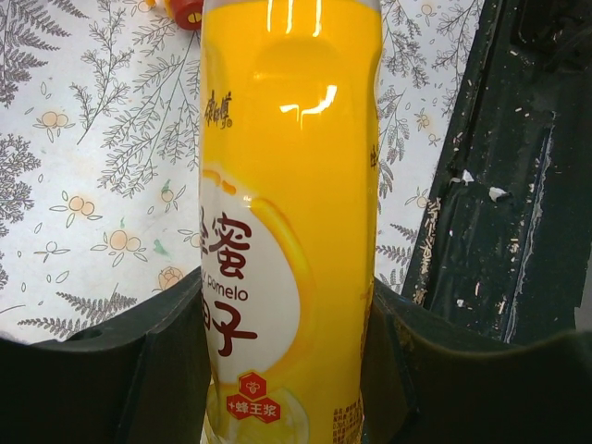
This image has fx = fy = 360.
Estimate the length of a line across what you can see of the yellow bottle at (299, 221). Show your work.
Physical span ≈ 4.2 cm
Edges: (201, 220), (375, 222)
Span in pixels = sqrt((375 - 201)^2 + (222 - 220)^2) = 174 px
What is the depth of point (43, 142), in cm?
23.9
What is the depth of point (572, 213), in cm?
28.8
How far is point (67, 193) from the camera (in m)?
0.238
